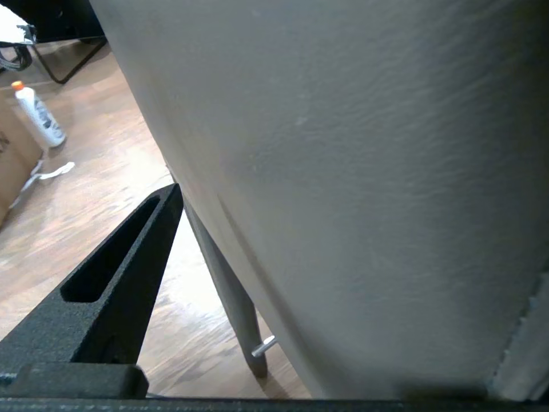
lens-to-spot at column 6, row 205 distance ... 139 cm
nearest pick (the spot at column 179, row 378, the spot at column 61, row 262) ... the spot at column 179, row 378
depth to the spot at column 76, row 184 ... 142 cm
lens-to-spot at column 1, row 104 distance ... 144 cm
